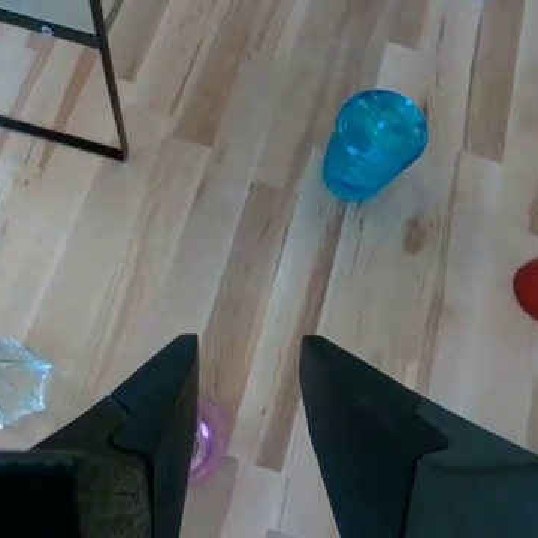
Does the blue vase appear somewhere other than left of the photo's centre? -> yes
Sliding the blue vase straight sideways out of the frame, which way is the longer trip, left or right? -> left
